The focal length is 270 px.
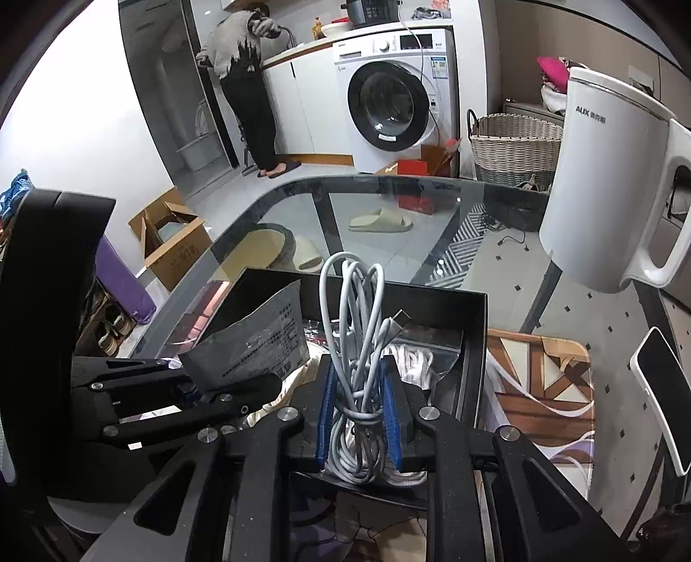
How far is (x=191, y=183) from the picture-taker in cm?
178.2

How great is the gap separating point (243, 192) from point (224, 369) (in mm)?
1864

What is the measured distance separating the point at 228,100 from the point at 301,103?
0.55 metres

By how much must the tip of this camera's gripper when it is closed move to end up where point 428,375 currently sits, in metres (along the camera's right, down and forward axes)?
(0.044, 0.012, 0.032)

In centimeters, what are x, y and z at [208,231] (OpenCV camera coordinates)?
(-88.9, -40.7, 136.4)

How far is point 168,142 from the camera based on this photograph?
59.46 inches

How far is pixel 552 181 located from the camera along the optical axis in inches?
28.79

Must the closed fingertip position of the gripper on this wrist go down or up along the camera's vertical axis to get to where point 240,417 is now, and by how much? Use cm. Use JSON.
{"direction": "down", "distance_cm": 2.0}

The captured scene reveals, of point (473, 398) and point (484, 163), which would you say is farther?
point (484, 163)

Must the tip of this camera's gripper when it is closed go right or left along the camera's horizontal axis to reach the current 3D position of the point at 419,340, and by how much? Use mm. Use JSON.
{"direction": "right", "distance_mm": 41}

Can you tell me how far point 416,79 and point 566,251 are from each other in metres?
1.03

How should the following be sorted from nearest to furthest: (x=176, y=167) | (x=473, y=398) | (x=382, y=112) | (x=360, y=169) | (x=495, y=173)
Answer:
(x=473, y=398) → (x=495, y=173) → (x=382, y=112) → (x=360, y=169) → (x=176, y=167)

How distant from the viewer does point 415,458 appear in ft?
0.21

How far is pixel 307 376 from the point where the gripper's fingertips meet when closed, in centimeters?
6.2

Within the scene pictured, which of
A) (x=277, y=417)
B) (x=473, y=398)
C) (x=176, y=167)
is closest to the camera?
(x=277, y=417)

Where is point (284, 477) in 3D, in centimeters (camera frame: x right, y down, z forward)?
(-1.9, 4.6, 5.5)

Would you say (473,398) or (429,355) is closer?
(473,398)

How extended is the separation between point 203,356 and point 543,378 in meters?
0.23

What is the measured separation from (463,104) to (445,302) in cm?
117.5

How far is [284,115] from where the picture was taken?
1.50 metres

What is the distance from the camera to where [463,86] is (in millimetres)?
789

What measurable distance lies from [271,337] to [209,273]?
300 mm

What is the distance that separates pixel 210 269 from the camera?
0.37 meters

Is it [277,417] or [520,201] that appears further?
[520,201]

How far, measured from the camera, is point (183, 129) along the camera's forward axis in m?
1.55

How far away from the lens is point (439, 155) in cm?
102.3

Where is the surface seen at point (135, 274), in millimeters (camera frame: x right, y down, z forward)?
(-1234, -139, 1078)
